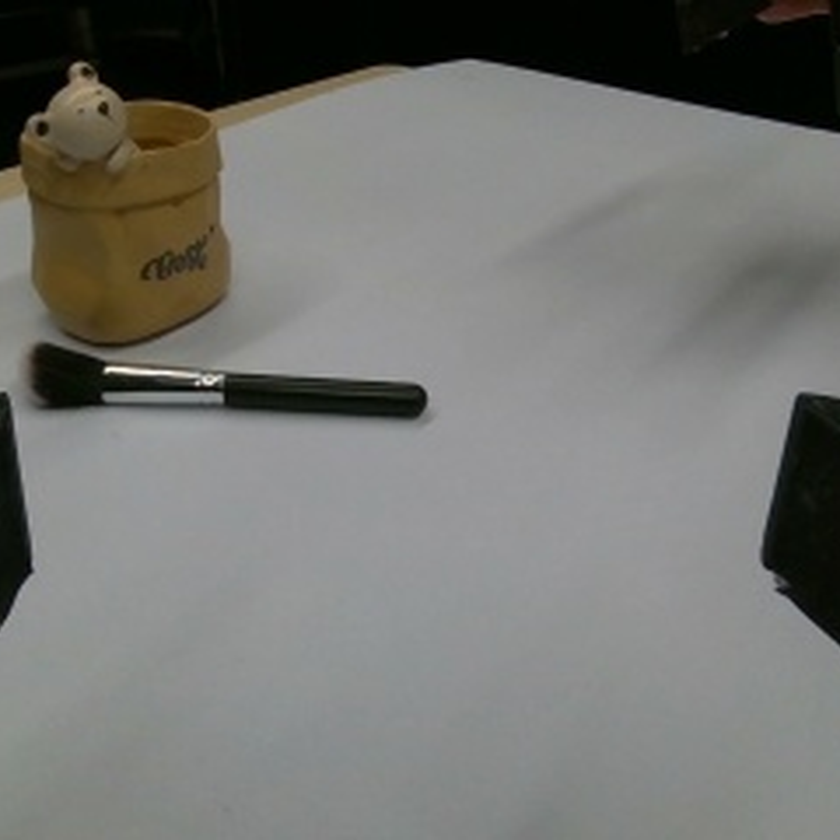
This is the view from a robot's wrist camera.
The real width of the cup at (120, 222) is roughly 7 centimeters.
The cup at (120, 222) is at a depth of 29 centimeters.
